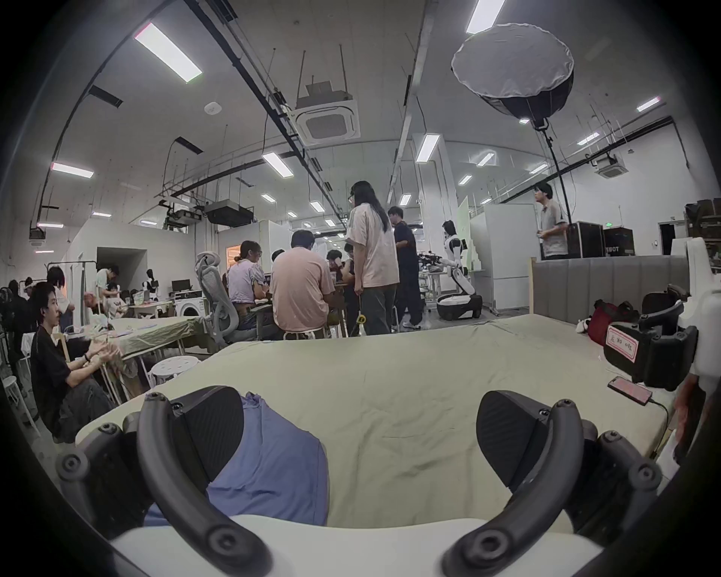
> Please report the distance between the lens and pixel 460,315. Give it in m. Digits only.
2.95
> Which is further off, pixel 308,297 or pixel 438,200?
pixel 438,200
> How far are pixel 448,235 and pixel 308,297 from each other? Give it in m. Digits only.
2.60
> So how much further back is pixel 268,334 than pixel 351,401, then? Give it in m. Digits only.
1.17
